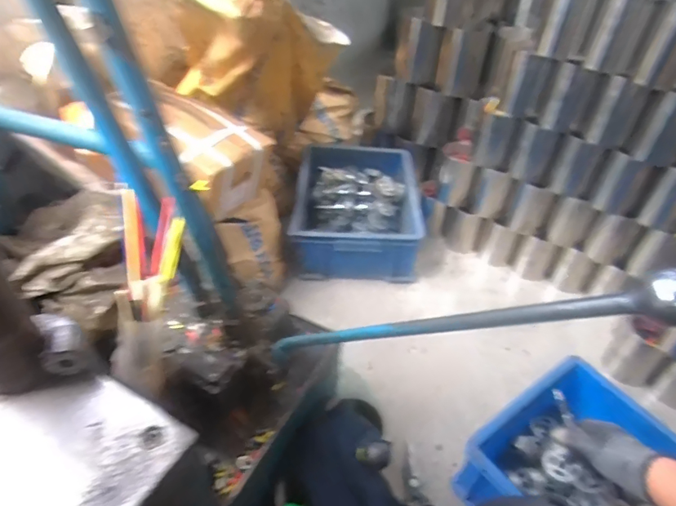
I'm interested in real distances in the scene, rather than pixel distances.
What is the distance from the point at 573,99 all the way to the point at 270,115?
0.62m

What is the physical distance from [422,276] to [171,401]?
2.536 ft

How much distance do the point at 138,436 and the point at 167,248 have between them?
187mm

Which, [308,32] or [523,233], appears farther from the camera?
[523,233]

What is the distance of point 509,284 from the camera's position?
118.9 cm

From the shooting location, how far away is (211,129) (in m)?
0.93

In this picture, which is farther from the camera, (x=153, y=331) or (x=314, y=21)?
(x=314, y=21)

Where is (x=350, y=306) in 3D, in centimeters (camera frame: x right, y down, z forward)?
(2.8, 11.8, 104.7)

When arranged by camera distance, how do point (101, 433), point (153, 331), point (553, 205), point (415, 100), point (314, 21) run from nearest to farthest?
1. point (101, 433)
2. point (153, 331)
3. point (314, 21)
4. point (553, 205)
5. point (415, 100)

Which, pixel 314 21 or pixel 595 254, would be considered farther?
pixel 595 254

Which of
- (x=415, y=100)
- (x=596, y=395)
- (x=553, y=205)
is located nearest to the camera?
(x=596, y=395)

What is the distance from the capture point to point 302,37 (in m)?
0.93

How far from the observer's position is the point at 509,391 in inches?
37.00

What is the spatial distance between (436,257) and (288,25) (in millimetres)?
651

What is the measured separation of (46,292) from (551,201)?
3.095 feet

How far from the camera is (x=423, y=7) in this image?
3.662ft

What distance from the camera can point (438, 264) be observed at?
1214 mm

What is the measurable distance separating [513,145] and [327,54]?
44.3 centimetres

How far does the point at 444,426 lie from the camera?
87.1 cm

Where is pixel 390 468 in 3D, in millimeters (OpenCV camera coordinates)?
(91, 372, 816)

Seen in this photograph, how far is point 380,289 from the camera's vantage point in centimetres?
109.8

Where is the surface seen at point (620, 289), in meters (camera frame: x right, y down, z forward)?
(0.613, 0.079, 1.027)

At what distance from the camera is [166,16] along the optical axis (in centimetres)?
112.1
